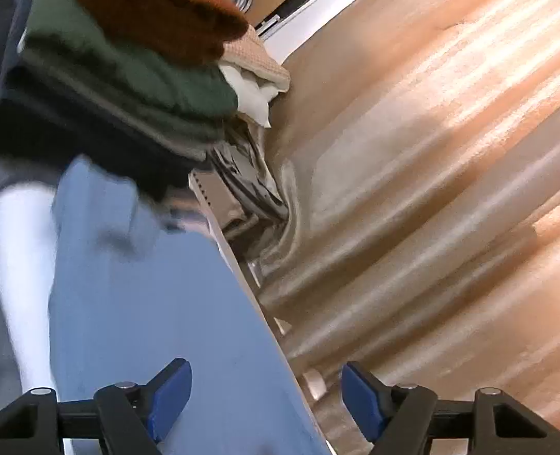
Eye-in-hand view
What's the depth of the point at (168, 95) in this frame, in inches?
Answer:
Looks like 13.3 inches.
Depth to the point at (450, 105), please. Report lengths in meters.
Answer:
That's 1.029 meters.
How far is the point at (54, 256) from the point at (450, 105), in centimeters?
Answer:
Straight line: 111.0 centimeters.
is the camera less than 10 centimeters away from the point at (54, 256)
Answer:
Nope.
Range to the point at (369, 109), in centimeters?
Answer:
Depth: 115.7 centimeters.
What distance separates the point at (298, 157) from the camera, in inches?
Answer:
It's 51.1 inches away.
